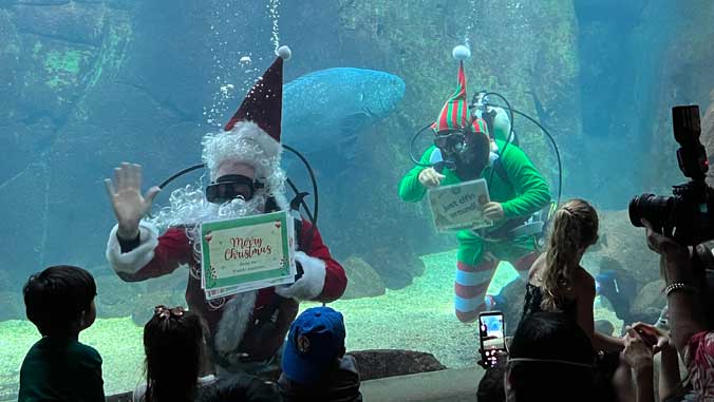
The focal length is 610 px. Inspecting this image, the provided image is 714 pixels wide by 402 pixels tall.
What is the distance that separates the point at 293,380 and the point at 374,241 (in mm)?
8772

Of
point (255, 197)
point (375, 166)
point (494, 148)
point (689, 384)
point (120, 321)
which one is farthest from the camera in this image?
point (375, 166)

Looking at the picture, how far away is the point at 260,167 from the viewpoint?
2.92 metres

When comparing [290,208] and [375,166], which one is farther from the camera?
[375,166]

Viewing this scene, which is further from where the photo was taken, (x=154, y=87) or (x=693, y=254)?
(x=154, y=87)

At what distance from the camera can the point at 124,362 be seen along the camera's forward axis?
4.97 meters

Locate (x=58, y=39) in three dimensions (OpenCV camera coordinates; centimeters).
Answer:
(-586, -317, 1195)

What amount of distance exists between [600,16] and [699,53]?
1065 centimetres

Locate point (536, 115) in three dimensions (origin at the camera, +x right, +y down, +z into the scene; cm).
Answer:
(425, -203, 1444)

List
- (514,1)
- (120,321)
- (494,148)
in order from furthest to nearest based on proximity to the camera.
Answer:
(514,1) > (120,321) > (494,148)

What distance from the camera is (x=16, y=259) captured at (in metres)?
11.0

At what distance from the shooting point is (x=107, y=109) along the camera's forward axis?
37.9ft

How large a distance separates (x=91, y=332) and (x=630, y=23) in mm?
18865

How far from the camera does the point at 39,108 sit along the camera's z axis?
11.6m

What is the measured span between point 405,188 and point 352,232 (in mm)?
5579

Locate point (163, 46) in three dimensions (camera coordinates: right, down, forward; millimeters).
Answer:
(-3759, -2990, 11797)

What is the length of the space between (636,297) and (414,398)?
15.6 feet

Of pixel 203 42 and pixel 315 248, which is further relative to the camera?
pixel 203 42

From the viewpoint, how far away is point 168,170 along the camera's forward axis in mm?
10977

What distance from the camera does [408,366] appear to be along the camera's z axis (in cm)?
337

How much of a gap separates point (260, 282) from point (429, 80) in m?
10.1

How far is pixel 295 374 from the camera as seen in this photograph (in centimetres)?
171

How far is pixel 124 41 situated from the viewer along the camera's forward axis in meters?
12.2
